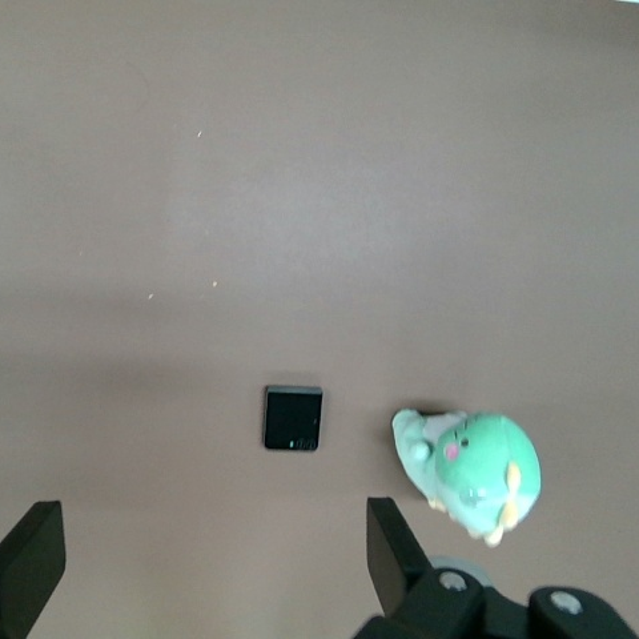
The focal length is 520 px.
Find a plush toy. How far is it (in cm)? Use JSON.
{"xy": [473, 465], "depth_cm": 52.1}
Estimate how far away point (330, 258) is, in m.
0.646
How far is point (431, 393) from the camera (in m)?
0.677
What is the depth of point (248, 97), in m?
0.613
